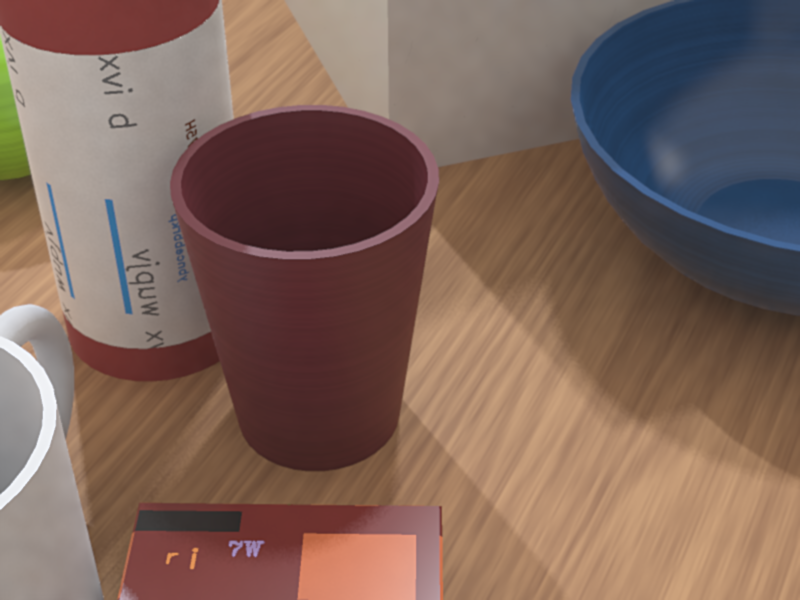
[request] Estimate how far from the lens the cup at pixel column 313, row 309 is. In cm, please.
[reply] About 35.0 cm
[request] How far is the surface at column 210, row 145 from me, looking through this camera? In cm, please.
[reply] About 38.0 cm
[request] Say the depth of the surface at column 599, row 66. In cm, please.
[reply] About 48.7 cm
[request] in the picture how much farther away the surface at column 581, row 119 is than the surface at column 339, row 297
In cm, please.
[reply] About 9.8 cm
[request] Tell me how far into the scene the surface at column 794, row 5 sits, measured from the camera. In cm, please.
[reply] About 51.8 cm
